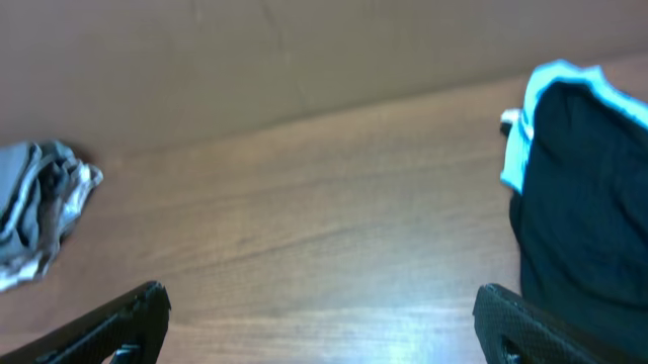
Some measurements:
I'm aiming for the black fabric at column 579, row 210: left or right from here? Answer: Right.
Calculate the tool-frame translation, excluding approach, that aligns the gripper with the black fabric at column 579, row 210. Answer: Right 30.4 centimeters, then down 12.1 centimeters.
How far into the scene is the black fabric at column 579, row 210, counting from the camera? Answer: 38.4 centimeters.
